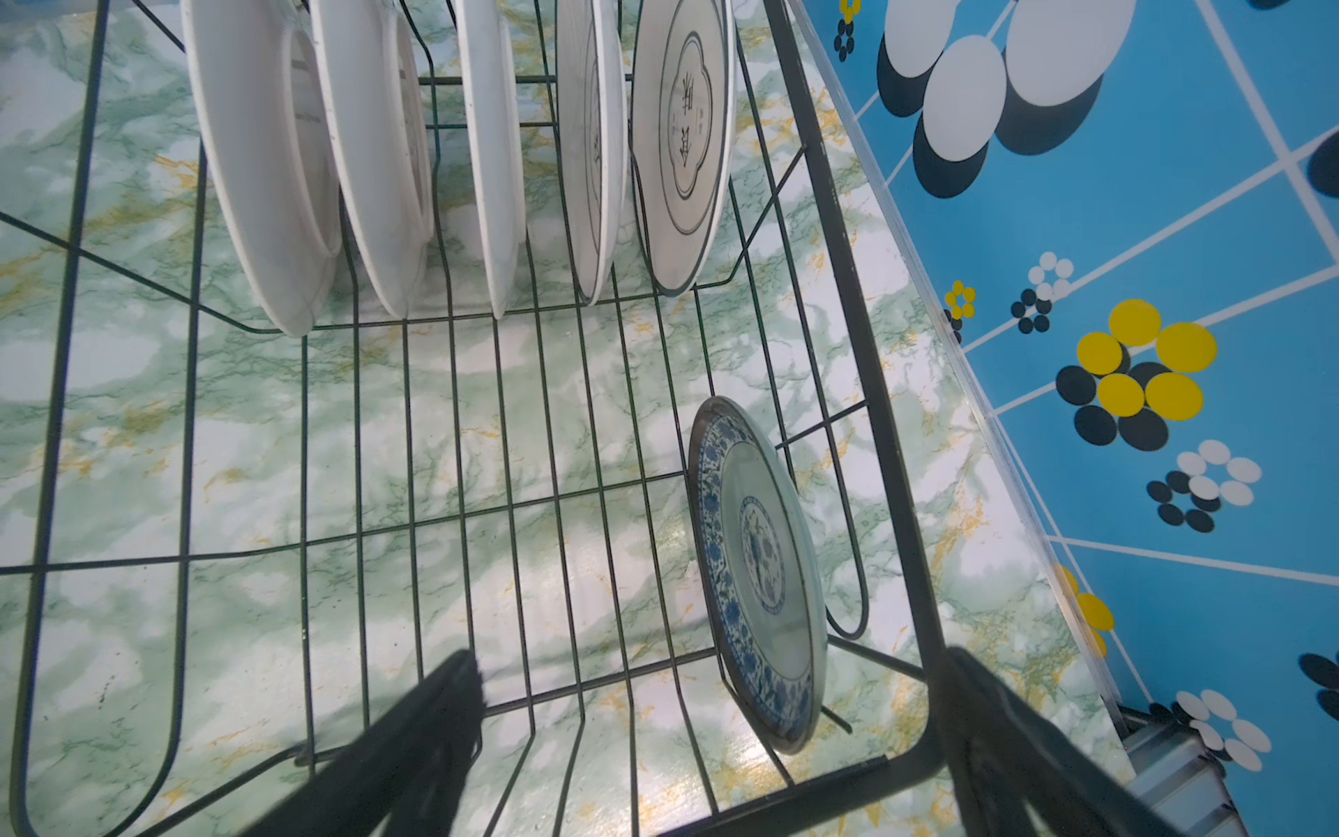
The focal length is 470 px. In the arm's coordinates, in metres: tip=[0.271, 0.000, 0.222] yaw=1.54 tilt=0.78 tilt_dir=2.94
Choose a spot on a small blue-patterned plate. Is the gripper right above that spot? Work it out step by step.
Small blue-patterned plate: at (762, 564)
Spot straight below the gripper: (641, 600)
Gap right in the image ≈ 0.046 m
Gap up in the image ≈ 0.020 m
Image right, in the arm's axes = (cos(yaw), sin(yaw)) = (cos(1.54), sin(1.54)) = (0.031, 1.000)
Image up, in the arm's axes = (-sin(yaw), cos(yaw)) = (-1.000, 0.031)
Move = gap right × image right + gap up × image up = 0.046 × (0.031, 1.000) + 0.020 × (-1.000, 0.031) = (-0.019, 0.047) m
New position = tip + move = (0.271, 0.000) + (-0.019, 0.047) = (0.252, 0.047) m
Length of the move = √((-0.019)² + 0.047²) = 0.051 m
Lined up (within 0.02 m)? 0.051 ≥ 0.02, so no
